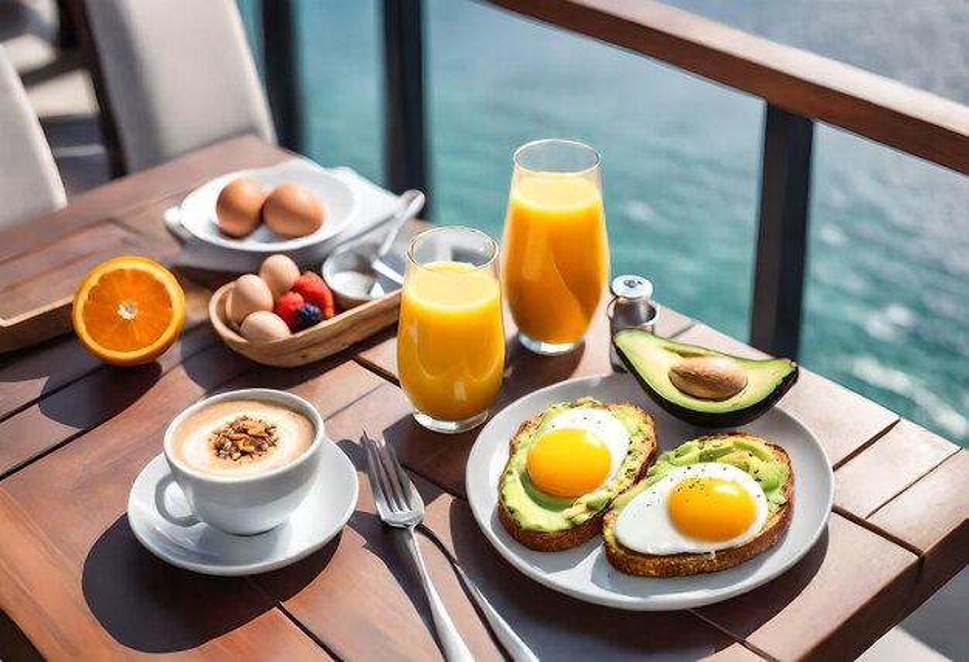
Ignore everything else; how wide is the avocado toast @ column 677, row 464? Roughly is fine. Answer: Just about 0.1 m.
check: width of the toast slice @ column 706, row 559 < 0.04 m? Answer: No
I'm wondering whether the glass of orange juice @ column 554, row 245 is less wide than 0.06 m. Answer: No
How far back from the lens is the toast slice @ column 706, row 559? Roughly is fine. Answer: The toast slice @ column 706, row 559 sits about 1.2 m away.
